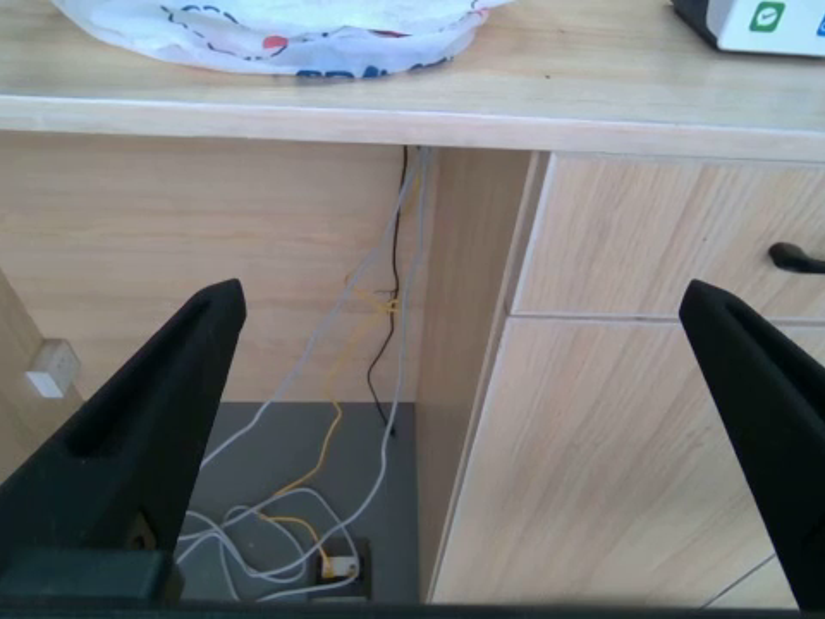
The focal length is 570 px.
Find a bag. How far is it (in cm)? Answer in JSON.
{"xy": [291, 36], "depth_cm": 29.0}
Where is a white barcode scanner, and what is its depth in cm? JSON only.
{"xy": [763, 26], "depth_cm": 34.0}
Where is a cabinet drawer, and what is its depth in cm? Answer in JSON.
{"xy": [650, 224], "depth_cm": 34.5}
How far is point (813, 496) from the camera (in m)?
0.09
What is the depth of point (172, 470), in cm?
9.2
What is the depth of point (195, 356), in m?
0.10
